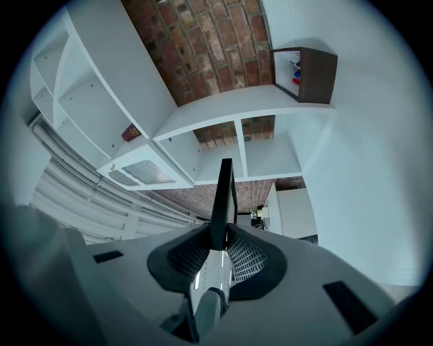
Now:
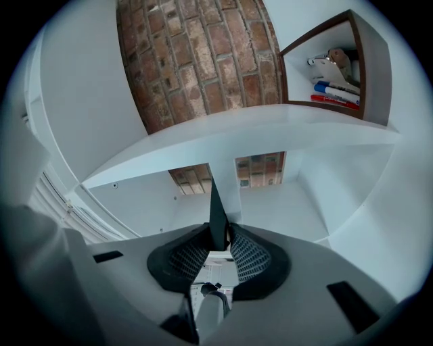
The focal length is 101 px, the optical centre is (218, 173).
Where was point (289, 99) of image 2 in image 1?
[276, 81]
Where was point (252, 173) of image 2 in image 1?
[252, 131]
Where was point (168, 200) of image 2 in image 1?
[195, 151]
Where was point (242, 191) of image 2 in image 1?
[246, 146]
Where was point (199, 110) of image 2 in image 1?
[214, 86]
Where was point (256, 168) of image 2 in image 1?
[256, 127]
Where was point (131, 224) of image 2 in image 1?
[180, 162]
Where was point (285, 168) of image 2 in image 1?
[275, 127]
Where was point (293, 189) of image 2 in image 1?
[281, 142]
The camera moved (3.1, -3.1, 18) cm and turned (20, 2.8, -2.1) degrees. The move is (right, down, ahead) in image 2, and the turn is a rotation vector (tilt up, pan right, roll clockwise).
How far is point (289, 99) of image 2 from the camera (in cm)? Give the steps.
Match in image 1: (276, 81)
Lens distortion: too large to triangulate
Estimated depth ~ 17.5 cm
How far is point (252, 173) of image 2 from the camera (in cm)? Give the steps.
Match in image 1: (252, 131)
Lens distortion: small
Corrected for the turn = (252, 131) rotated by (-20, -2.8, 2.1) degrees = (245, 170)
Disparity in x = 245 - 252 = -7 px, too small to triangulate
Estimated depth ~ 42.3 cm
